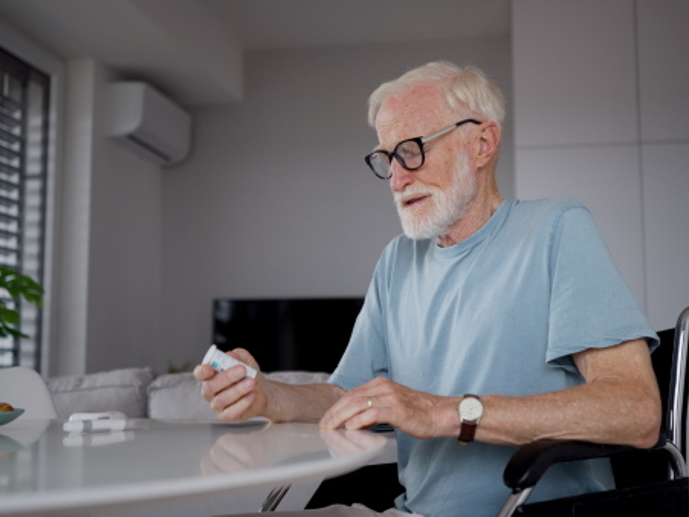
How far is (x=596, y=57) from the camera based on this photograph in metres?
4.68

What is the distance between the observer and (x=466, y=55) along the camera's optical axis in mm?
6064

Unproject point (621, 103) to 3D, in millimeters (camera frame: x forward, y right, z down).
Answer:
(4626, 1435, -805)

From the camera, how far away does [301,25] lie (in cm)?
588

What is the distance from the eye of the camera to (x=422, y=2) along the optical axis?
17.8 ft

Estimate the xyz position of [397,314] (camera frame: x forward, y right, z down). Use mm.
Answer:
(1653, 98, 103)

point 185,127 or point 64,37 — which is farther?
point 185,127

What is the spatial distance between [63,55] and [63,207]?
2.90ft

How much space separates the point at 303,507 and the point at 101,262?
3.64 m

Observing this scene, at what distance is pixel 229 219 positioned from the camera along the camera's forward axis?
635cm

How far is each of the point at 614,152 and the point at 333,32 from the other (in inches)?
89.3

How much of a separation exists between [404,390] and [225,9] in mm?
4874

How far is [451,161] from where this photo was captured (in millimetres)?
1566

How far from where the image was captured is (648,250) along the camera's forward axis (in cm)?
450

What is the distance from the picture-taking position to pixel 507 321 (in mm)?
1407

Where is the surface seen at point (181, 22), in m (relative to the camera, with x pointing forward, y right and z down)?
(5.20, -0.94, -1.35)

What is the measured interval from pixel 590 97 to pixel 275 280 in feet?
8.42

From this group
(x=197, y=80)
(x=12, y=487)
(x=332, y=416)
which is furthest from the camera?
(x=197, y=80)

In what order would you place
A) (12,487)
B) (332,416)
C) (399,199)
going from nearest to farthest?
(12,487)
(332,416)
(399,199)

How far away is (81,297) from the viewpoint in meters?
5.22

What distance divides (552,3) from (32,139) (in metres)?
2.97

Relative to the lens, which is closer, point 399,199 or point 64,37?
point 399,199

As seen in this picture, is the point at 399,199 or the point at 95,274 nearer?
the point at 399,199
